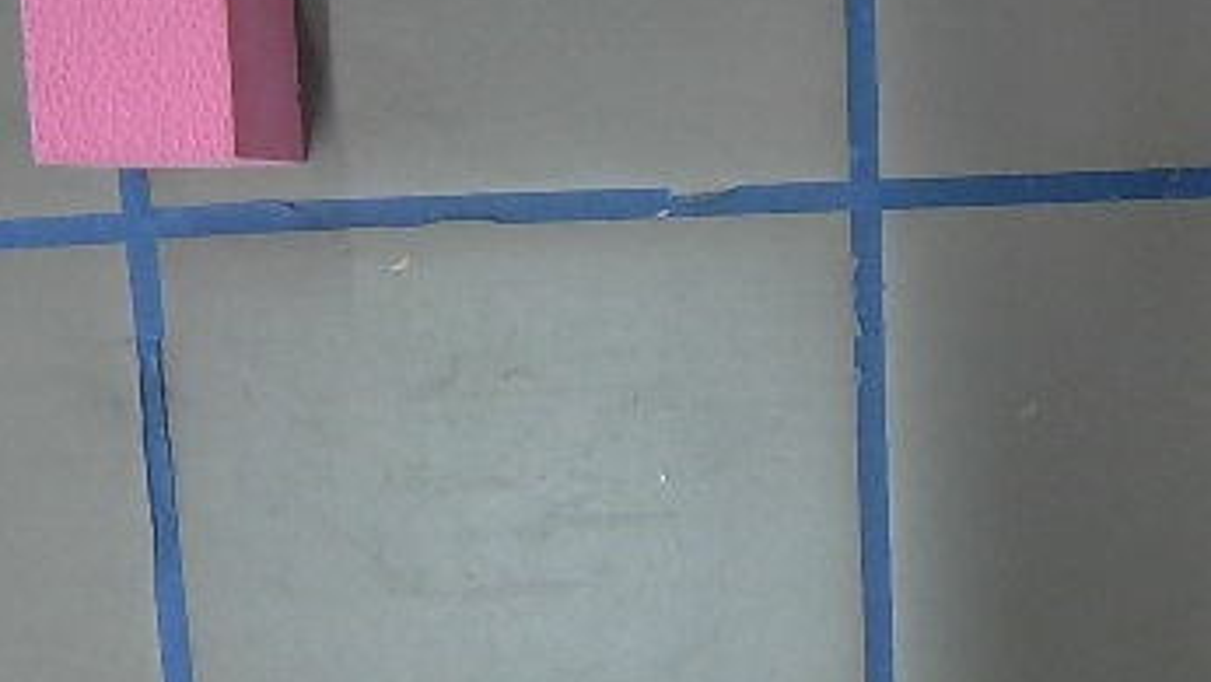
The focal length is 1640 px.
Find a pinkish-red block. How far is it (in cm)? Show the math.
Pixel: (162, 57)
Edge pixels: (24, 67), (297, 55)
Apparent size = √((297 − 24)² + (67 − 55)²) = 273 px
Actual size ≈ 7.8 cm
Depth = focal length × actual size ÷ apparent size = 1640 × 7.8 ÷ 273 = 46.9 cm
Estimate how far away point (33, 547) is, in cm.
55.2
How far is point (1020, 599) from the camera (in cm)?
55.0
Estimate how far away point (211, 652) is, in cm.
55.6
